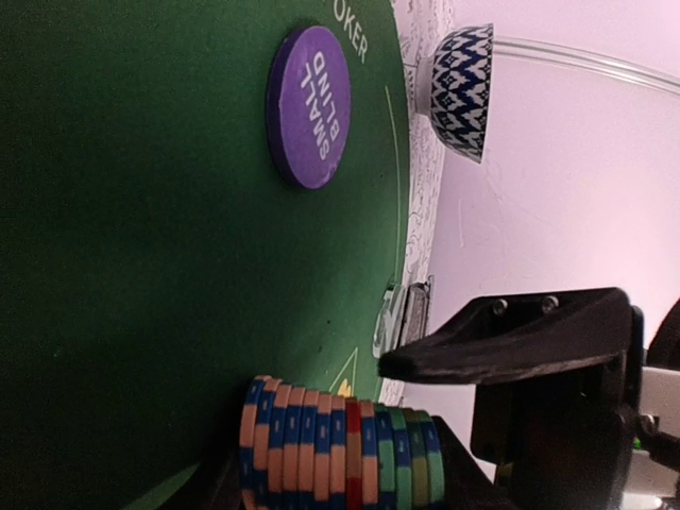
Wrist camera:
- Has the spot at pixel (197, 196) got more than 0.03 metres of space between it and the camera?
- Yes
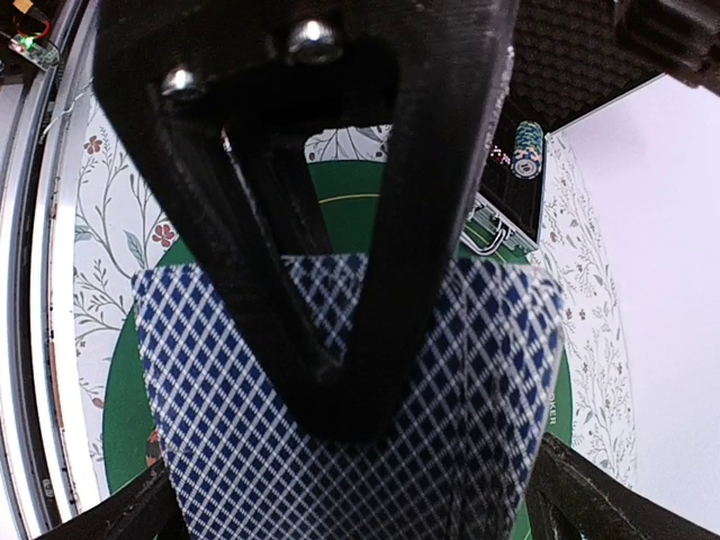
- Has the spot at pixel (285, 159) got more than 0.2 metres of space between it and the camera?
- No
